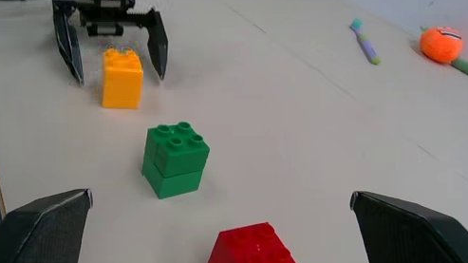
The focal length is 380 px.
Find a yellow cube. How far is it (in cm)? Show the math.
Pixel: (122, 68)
Opposite edges: (121, 107), (123, 50)
Size in the image = sqrt((123 - 121)**2 + (107 - 50)**2) = 57 px
Physical size ~ 4.6 cm
Distance = focal length * physical size / size in the image = 380 * 4.6 / 57 = 30.7 cm
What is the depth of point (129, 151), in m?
0.28
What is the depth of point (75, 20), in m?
0.40
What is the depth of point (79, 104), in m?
0.31
